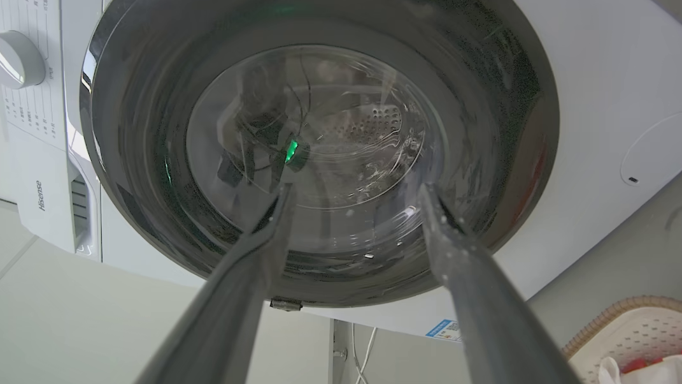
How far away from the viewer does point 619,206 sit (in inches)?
16.76

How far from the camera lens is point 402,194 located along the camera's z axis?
432mm

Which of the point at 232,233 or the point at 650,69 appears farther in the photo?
the point at 232,233

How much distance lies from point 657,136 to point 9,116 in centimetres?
79.3

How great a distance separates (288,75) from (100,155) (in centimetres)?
21.6

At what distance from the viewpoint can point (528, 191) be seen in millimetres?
329

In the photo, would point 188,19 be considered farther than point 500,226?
No

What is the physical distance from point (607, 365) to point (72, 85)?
69.7cm

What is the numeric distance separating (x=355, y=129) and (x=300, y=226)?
0.176 m

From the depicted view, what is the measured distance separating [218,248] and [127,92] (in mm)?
227

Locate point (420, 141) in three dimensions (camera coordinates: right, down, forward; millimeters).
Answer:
(93, -59, 360)

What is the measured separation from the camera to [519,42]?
0.778 feet

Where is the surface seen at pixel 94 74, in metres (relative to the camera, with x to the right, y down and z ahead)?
(-0.222, -0.105, 0.276)

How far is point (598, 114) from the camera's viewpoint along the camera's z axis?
33.1cm

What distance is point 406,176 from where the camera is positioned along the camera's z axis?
1.345ft

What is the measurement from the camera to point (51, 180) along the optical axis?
0.420 meters

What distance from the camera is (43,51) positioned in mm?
316

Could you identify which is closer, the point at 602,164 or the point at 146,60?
the point at 146,60

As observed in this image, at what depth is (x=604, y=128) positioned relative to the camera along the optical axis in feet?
1.126

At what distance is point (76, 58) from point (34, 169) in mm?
192

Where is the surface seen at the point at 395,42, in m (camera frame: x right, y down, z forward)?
(0.045, -0.126, 0.256)
